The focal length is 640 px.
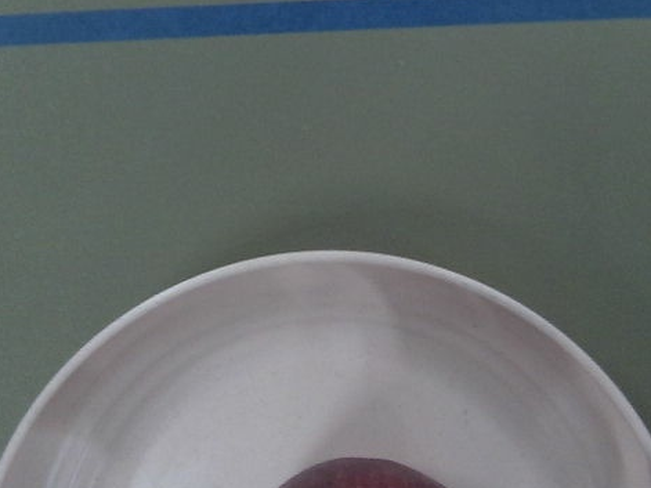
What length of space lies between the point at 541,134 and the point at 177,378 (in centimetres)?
13.6

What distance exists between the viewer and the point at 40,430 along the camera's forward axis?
0.598 feet

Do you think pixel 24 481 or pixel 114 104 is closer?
pixel 24 481

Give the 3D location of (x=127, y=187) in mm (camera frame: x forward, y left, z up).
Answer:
(209, 63, 18)

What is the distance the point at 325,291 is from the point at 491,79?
0.280 feet

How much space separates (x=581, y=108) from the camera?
201mm

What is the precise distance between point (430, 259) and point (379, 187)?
0.028m

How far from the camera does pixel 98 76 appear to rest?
210 mm

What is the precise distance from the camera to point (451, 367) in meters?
0.194

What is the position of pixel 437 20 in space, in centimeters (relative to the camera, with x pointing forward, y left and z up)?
(20.4, -3.5, 7.1)

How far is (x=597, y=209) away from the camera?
20.0 centimetres

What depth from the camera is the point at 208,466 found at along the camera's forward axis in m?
0.200

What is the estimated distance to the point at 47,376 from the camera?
210 millimetres

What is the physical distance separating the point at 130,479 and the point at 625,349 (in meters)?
0.161

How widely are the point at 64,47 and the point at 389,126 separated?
10.8 cm

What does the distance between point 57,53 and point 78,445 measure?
0.124 metres

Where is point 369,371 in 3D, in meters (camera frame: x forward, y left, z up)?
(0.197, -0.014, -0.039)

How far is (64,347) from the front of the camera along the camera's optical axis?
0.210 meters

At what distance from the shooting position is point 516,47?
0.665 feet
